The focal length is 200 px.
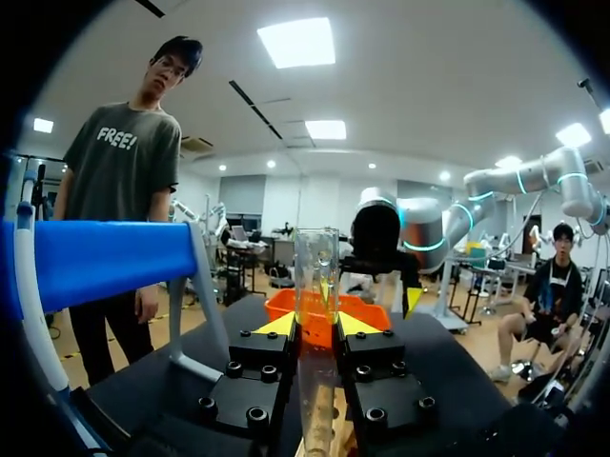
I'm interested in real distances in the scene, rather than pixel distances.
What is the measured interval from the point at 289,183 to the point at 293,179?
0.148 m

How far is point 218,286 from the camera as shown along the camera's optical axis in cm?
228.2

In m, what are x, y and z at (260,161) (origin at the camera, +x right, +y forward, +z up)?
(-1.265, 4.364, 1.789)

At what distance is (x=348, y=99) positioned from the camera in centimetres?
202.7

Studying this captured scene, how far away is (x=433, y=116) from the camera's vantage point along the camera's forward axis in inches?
78.66

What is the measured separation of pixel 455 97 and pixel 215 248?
3.733 metres

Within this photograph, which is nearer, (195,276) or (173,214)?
(195,276)

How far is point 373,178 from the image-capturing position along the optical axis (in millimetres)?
5094

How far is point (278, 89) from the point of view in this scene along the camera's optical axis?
1875 mm

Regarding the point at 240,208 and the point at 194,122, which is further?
the point at 240,208

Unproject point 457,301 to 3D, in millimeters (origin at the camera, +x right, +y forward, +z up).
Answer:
(2440, 2739, -1090)

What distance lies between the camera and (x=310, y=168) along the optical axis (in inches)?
193.48

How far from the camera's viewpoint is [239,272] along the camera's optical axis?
2.725m

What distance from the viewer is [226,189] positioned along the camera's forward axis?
5.684 metres

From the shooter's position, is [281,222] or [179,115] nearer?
[179,115]

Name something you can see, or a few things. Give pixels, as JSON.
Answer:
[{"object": "wooden rack", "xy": [340, 433]}, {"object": "orange tray", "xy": [315, 312]}, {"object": "test tube", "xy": [316, 271]}]

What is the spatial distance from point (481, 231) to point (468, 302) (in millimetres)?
4273

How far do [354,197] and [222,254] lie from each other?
11.549 feet
